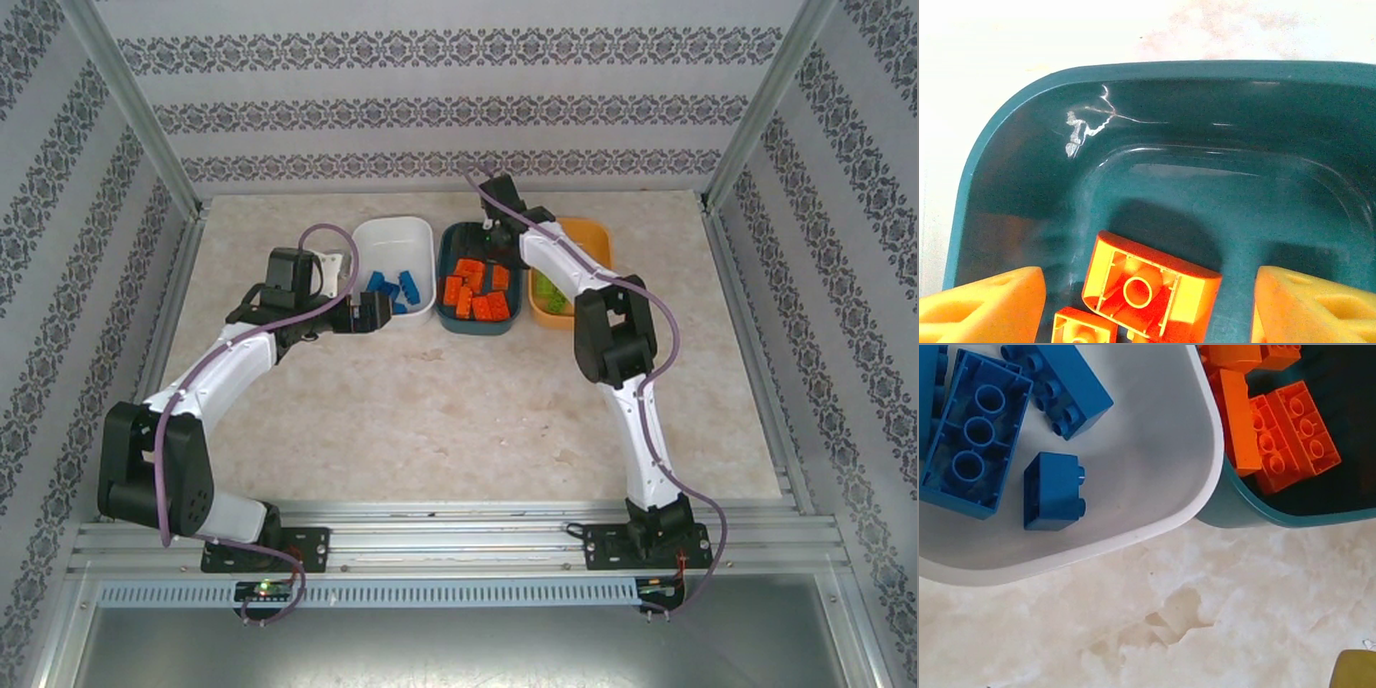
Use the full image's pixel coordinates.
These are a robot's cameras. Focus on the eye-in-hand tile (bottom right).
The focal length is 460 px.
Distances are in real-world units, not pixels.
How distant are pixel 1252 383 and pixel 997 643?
0.822ft

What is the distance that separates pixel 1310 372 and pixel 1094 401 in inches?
7.98

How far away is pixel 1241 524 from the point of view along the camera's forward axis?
263 mm

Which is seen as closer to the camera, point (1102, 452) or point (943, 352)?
point (943, 352)

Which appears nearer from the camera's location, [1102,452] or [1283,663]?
[1102,452]

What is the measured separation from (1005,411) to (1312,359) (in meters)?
0.251

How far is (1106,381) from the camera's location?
268mm

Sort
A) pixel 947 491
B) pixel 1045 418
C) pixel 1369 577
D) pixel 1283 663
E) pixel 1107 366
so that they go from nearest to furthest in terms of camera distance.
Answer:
pixel 947 491
pixel 1045 418
pixel 1107 366
pixel 1283 663
pixel 1369 577

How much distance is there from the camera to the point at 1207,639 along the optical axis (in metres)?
0.275

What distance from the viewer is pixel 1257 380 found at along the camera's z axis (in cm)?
34.5

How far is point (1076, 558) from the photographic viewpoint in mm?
173

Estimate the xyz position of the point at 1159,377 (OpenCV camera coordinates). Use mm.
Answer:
(6, -73, 240)

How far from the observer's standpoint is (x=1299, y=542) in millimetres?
330

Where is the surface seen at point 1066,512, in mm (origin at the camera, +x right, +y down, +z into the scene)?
(-37, -2, 208)

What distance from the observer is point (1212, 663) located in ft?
0.893

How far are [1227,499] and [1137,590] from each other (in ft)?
0.232

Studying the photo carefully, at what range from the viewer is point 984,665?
209mm
